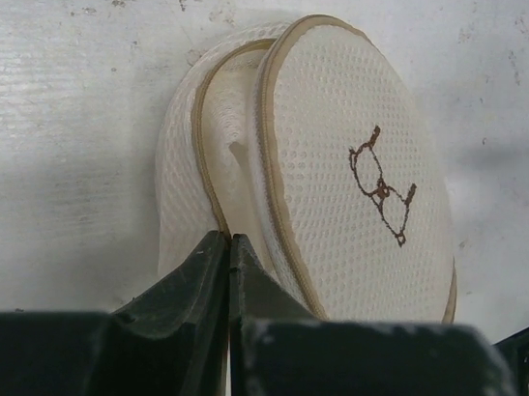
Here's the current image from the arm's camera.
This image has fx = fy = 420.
**Question:** The bag seen at (349,178), left of the hand or right of it?
**Answer:** From what I can see, right.

**Question:** Compute the distance along the gripper's forward axis from the finger tips to the bag seen at (349,178).
**Answer:** The bag seen at (349,178) is 0.037 metres ahead.

